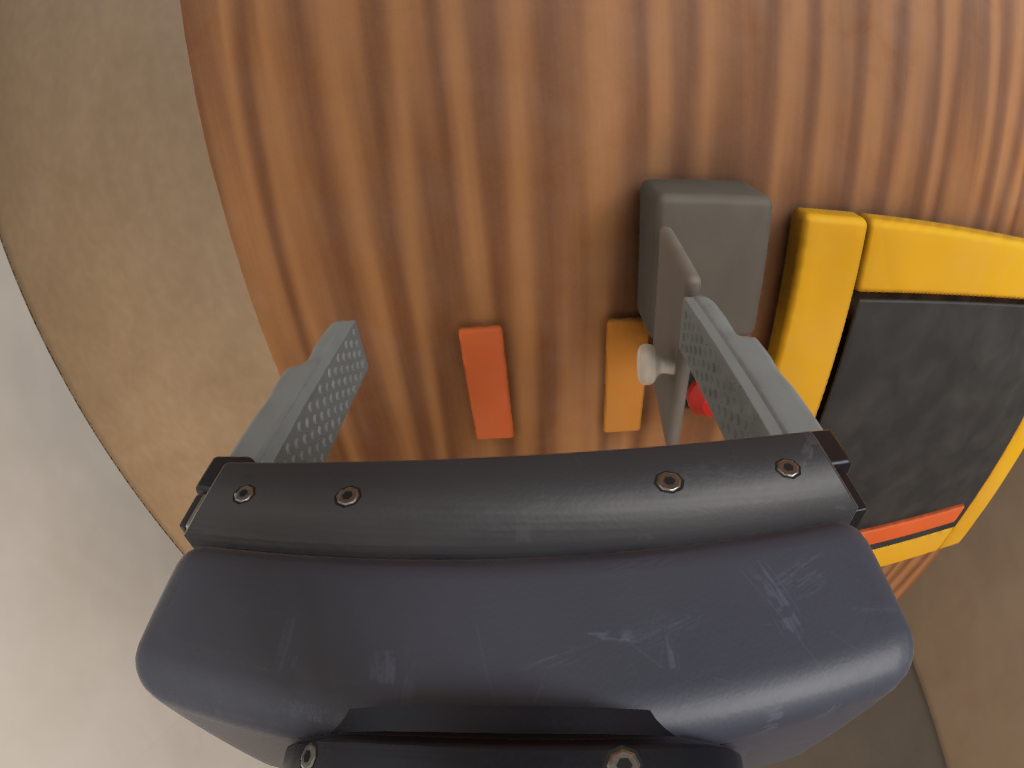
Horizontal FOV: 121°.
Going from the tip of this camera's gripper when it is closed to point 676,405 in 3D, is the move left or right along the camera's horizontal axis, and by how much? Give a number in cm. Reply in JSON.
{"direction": "right", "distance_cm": 6.3}

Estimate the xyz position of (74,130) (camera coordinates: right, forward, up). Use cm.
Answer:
(-116.4, 78.8, 67.4)

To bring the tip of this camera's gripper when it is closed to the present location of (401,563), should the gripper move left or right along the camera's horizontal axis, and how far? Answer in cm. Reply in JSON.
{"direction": "left", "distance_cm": 1.8}

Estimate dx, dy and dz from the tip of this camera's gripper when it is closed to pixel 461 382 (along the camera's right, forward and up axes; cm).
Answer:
(-4.0, 19.2, -1.7)

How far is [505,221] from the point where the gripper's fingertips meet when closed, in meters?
0.146

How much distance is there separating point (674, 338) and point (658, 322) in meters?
0.039

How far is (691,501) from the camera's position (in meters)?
0.067

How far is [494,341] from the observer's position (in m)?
0.327

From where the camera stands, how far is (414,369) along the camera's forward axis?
349mm

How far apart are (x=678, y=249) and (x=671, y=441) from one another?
0.080 metres

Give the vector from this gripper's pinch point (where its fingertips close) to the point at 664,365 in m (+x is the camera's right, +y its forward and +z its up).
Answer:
(0.056, 0.017, -0.011)

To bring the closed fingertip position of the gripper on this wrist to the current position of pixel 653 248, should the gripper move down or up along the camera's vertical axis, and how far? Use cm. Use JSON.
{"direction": "up", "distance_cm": 5.6}

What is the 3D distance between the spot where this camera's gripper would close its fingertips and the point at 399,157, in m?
0.166

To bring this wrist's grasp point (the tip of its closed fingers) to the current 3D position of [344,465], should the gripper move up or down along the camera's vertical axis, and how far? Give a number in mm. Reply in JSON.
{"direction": "down", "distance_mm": 32}

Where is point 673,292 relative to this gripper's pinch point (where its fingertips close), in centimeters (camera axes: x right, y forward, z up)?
(6.0, 1.6, 1.8)

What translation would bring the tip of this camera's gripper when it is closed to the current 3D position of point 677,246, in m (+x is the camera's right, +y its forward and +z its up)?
(0.063, 0.016, 0.037)

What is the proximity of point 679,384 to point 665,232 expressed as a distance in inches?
2.63

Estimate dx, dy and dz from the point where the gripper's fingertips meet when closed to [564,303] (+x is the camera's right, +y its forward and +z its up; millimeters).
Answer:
(32, 153, 35)

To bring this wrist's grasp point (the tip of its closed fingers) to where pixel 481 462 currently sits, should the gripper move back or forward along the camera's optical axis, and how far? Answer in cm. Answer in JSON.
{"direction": "back", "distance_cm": 8.5}

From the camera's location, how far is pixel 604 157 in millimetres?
258
